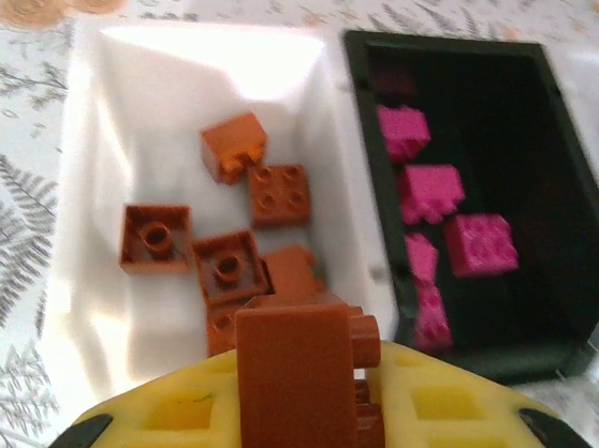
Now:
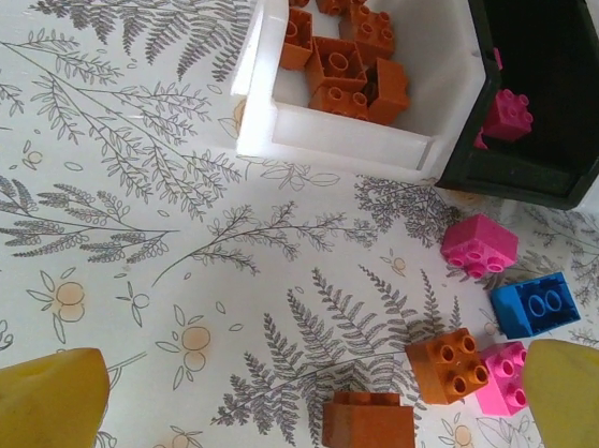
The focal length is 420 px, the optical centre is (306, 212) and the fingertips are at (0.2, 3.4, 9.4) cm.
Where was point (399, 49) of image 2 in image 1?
[316, 212]
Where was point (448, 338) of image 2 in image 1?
out of view
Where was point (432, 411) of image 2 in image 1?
out of view
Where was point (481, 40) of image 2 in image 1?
[391, 244]
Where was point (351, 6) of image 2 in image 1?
[247, 172]
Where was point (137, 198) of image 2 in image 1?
out of view
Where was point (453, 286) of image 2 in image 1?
out of view
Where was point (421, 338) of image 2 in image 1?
out of view
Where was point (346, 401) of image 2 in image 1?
out of view
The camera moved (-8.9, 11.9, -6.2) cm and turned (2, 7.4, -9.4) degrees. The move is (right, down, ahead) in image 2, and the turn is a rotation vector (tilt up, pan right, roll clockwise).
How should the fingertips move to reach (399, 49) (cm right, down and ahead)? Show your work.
Same point in image 1: (316, 212)
Lens distortion: small
With the camera's turn undone = (316, 212) rotated by (-2, -7.4, 9.4) degrees = (260, 224)
Disparity in y = 224 - 49 = 175 px
Pixels from centre = 224 - 212 = 12 px
Depth = (focal length * move down - pixels from centre * move ahead) / disparity = (420 * 11.9 - 12 * (-6.2)) / 175 = (4998 - (-74.4)) / 175 = 5072.4 / 175 = 29.0 cm
Right of the camera ≈ 6.5 cm
Down from the camera ≈ -11.4 cm
From the fingertips = (right, down, depth) - fingertips = (6.5, -11.4, 29.0) - (0.2, 3.4, 9.4) = (6.3, -14.8, 19.6) cm
Between the fingers? no
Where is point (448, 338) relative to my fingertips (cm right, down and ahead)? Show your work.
Same point in image 1: out of view, so can't triangulate
Depth ≈ 22.3 cm
Right of the camera = (x - centre x) * depth / focal length = (448 - 306) * 22.3 / 420 = 7.5 cm
Down from the camera = (y - centre y) * depth / focal length = (338 - 212) * 22.3 / 420 = 6.7 cm
From the fingertips = (right, down, depth) - fingertips = (7.5, 6.7, 22.3) - (0.2, 3.4, 9.4) = (7.3, 3.3, 12.9) cm
Between the fingers? no
